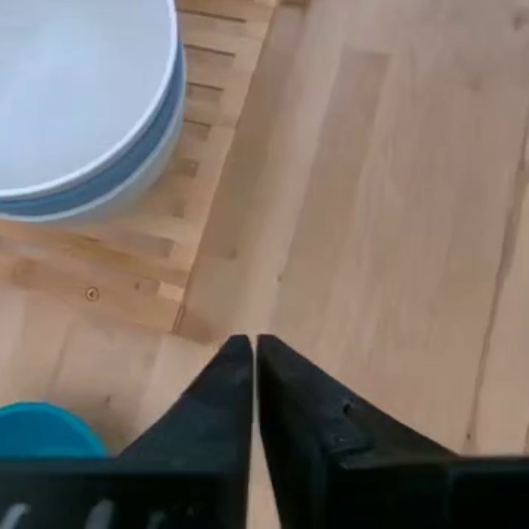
Prompt: How much should the claw move across and up or down to aim at the teal bowl at (27, 432), in meters?
Response: left 0.176; down 0.219

Prompt: Would moving the gripper 0.1 metres in its pointing direction leave it still before the teal bowl at (27, 432)? Answer yes or no.
Response: yes

